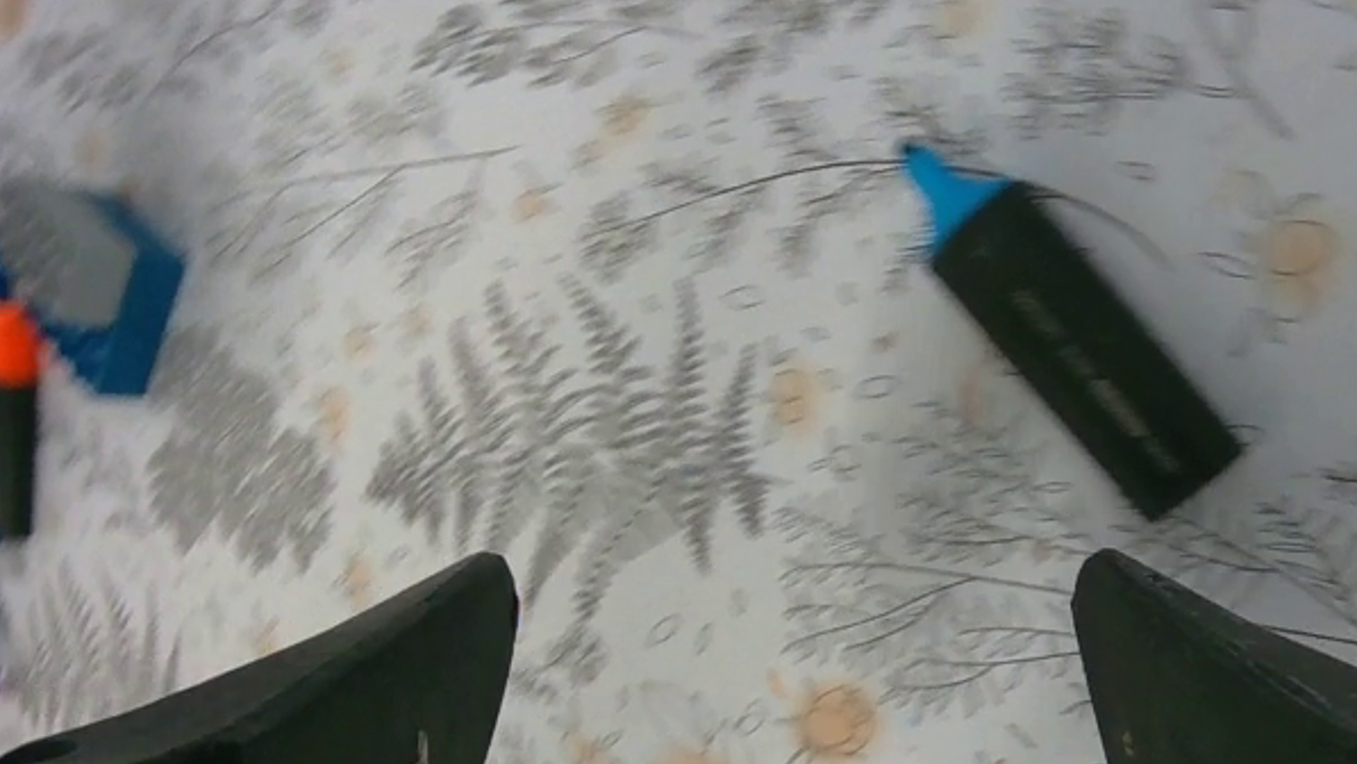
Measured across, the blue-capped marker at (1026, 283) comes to 2.5 cm.
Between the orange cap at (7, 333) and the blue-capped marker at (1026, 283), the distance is 46.3 cm.
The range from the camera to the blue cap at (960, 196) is 21.1 cm.
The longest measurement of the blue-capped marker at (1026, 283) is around 9.7 cm.
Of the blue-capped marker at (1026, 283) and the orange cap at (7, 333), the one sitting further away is the orange cap.
